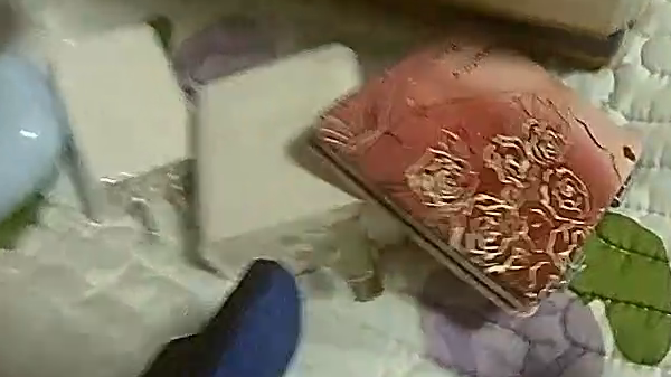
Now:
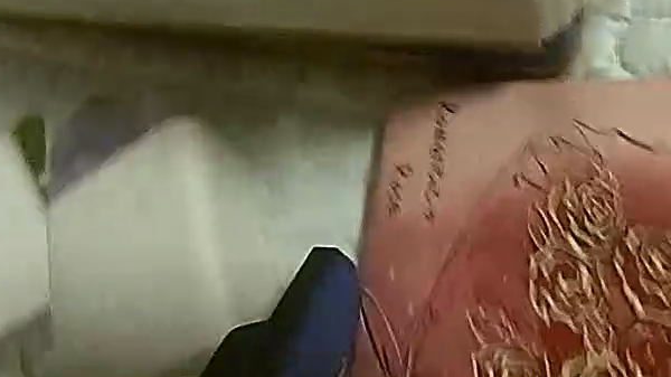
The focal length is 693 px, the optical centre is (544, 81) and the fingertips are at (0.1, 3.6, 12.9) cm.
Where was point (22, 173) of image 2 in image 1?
[163, 56]
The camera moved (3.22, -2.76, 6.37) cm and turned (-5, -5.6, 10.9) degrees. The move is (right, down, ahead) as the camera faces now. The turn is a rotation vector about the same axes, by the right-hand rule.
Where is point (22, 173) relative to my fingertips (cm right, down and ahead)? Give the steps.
Same point in image 1: (163, 56)
Lens distortion: too large to triangulate
Depth by eye ≈ 13.7 cm
Right of the camera ≈ -13.2 cm
Down from the camera ≈ 2.3 cm
From the fingertips = (right, down, depth) - fingertips = (-13.2, 2.3, 13.7) - (0.1, 3.6, 12.9) = (-13.3, -1.3, 0.8) cm
Between the fingers? no
